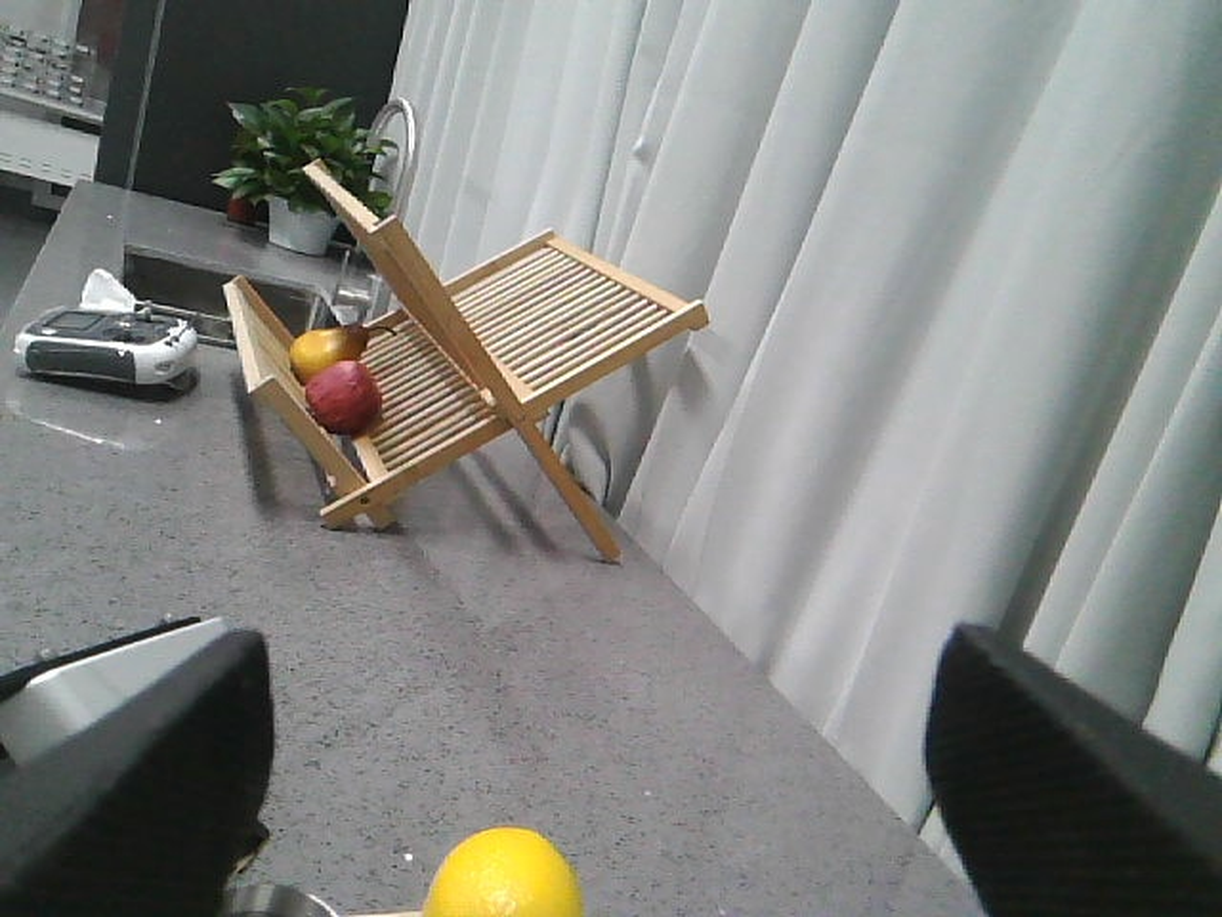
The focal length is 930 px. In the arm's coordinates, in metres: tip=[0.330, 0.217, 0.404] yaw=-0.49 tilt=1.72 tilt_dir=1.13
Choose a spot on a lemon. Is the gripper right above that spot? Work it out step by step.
Lemon: pixel (501, 874)
Where the gripper would land: below the image
Offset right in the image ≈ 0.014 m
Offset up in the image ≈ 0.225 m
Image right, in the arm's axes = (cos(yaw), sin(yaw)) = (cos(-0.49), sin(-0.49)) = (0.882, -0.471)
Image up, in the arm's axes = (-sin(yaw), cos(yaw)) = (0.471, 0.882)
Move = offset right × image right + offset up × image up = 0.014 × (0.882, -0.471) + 0.225 × (0.471, 0.882) = (0.118, 0.192) m
Goal = tip + move = (0.330, 0.217) + (0.118, 0.192) = (0.448, 0.409) m
Distance to move = √(0.118² + 0.192²) = 0.225 m
Lined up (within 0.02 m)? 0.225 ≥ 0.02, so no
